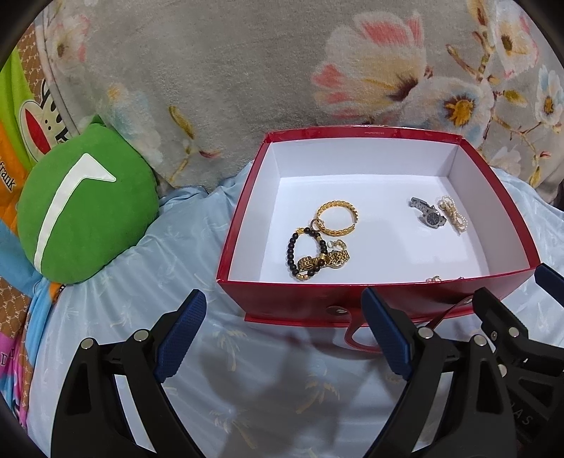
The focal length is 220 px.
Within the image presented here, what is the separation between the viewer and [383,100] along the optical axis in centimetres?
26.2

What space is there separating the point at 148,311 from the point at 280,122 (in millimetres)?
342

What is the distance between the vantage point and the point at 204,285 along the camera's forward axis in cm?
25.6

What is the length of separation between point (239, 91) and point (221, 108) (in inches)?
1.62

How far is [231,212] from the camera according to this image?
328mm

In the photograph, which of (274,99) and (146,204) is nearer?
(274,99)

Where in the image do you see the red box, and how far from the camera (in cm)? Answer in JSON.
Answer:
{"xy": [317, 299], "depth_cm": 15.8}

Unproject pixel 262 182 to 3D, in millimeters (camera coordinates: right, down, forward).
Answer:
(-26, -60, 275)

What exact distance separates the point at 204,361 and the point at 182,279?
4.71 inches

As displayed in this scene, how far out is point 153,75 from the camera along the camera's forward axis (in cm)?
22.6

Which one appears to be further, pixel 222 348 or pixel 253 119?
pixel 253 119

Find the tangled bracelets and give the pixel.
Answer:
(317, 252)

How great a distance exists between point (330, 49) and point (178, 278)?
374 mm

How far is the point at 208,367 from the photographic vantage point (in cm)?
18.2

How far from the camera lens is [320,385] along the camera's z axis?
0.523ft

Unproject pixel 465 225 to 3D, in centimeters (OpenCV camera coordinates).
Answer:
(25.9, -0.5, 22.6)

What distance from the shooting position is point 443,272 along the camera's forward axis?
209 millimetres

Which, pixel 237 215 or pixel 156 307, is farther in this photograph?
pixel 156 307

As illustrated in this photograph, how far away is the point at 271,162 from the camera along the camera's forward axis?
31.9 cm
